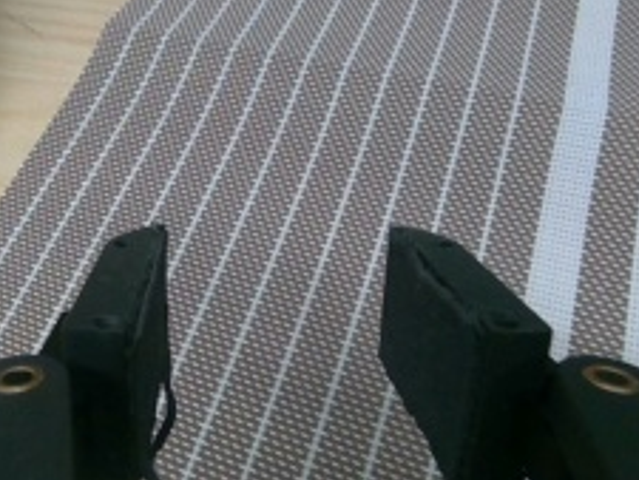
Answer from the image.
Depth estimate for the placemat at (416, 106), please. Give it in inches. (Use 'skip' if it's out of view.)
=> 7.6 in
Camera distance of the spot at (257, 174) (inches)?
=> 7.2 in
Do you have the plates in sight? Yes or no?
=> no
